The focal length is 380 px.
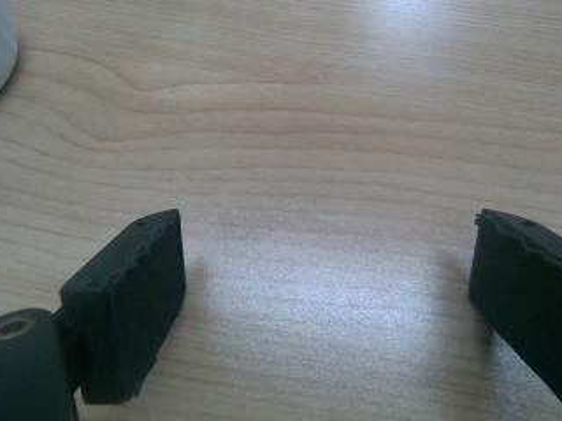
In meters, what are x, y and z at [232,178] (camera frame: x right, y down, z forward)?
(-0.015, -0.010, 0.124)

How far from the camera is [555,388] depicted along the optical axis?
0.209 ft

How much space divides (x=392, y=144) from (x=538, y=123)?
2.12 inches

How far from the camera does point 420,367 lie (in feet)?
0.310

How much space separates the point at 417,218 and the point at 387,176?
1.7 centimetres

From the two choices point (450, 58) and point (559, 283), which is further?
point (450, 58)

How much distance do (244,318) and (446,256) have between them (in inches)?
2.35

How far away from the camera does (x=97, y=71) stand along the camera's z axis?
0.490ft

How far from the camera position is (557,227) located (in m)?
0.112

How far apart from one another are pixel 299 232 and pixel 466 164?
0.060 m

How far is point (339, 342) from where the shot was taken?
0.098 metres

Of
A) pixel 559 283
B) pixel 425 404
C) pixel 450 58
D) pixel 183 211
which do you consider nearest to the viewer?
pixel 559 283

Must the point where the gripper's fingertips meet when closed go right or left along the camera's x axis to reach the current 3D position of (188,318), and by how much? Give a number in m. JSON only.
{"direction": "left", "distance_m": 0.037}

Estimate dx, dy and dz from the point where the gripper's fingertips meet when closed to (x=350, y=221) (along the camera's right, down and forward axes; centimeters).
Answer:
(0.8, -0.3, 0.3)

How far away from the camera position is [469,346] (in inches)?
3.79

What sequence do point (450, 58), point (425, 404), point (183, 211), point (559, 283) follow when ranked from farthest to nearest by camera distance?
point (450, 58) > point (183, 211) > point (425, 404) > point (559, 283)

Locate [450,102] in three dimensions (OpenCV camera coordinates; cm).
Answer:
(6.2, -3.9, 13.6)

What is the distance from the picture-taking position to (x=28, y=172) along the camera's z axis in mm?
127

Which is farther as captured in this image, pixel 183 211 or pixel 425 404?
pixel 183 211

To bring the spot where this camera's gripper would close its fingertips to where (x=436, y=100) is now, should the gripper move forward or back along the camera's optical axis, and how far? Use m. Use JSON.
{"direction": "forward", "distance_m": 0.025}

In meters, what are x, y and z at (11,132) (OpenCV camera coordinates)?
(-0.094, -0.027, 0.136)

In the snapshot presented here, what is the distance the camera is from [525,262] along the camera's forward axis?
6.9 cm

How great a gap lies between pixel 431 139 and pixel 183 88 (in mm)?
91

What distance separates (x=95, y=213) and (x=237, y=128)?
0.053 metres

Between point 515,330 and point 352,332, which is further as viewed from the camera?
point 352,332

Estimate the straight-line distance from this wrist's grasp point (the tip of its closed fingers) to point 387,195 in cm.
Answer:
2.4

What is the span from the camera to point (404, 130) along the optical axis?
0.429 feet
